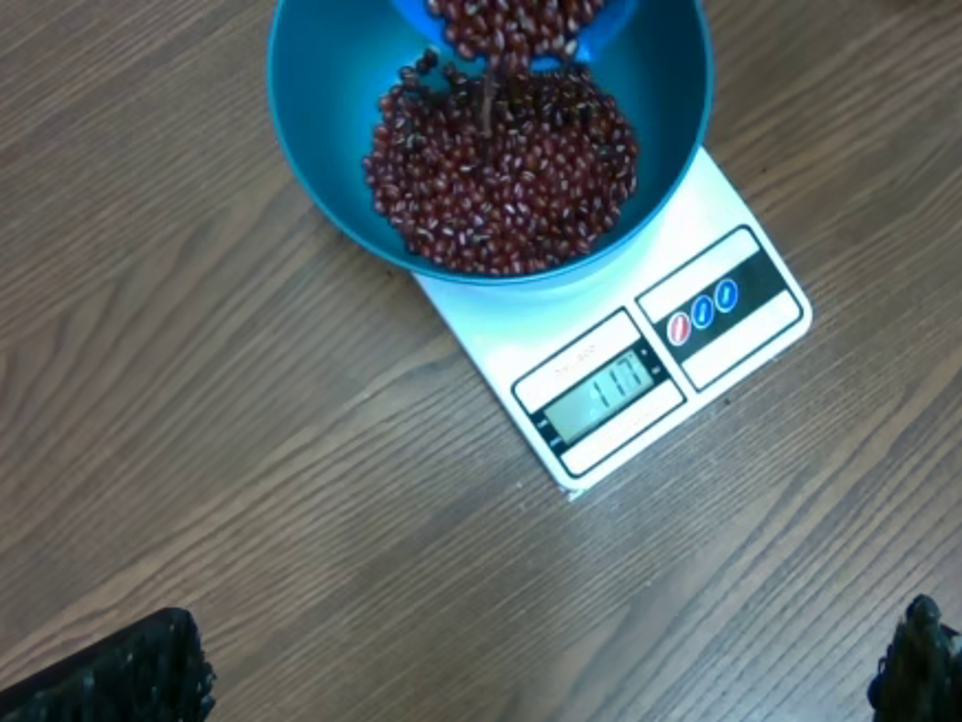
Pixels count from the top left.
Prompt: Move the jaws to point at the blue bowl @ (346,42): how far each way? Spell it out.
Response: Four inches left, three inches up

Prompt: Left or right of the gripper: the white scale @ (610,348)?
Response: Right

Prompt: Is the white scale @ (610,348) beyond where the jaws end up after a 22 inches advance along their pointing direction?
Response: Nope

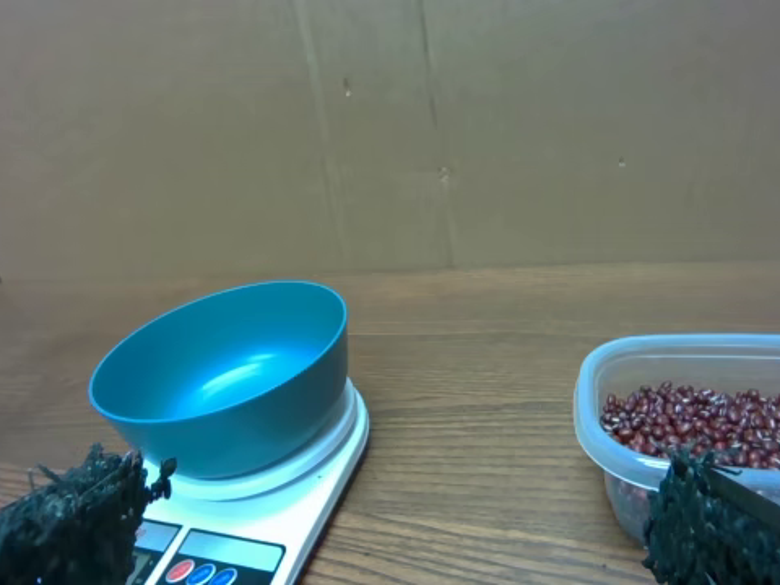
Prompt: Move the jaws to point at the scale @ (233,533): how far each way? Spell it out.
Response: Four inches left, seven inches down

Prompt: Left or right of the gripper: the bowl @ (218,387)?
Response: Left

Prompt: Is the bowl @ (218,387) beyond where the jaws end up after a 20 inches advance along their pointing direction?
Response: Nope

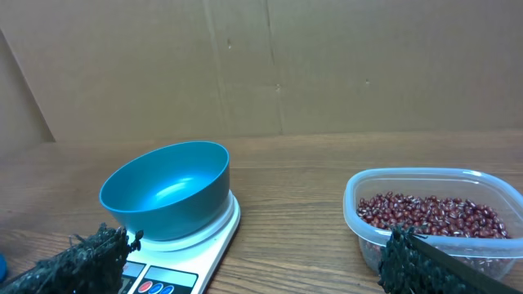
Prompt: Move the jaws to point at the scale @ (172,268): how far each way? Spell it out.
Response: Four inches left, seven inches down

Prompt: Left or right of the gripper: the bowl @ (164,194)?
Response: Left

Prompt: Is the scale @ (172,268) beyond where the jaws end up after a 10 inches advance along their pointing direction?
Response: Nope

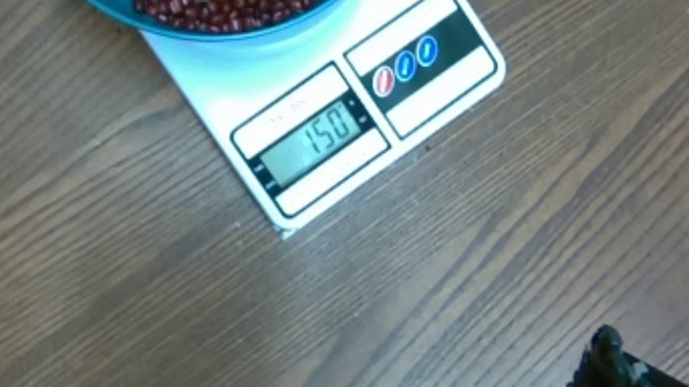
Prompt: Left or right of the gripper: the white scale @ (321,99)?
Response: Right

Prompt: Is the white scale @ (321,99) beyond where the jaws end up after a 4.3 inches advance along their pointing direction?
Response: Yep

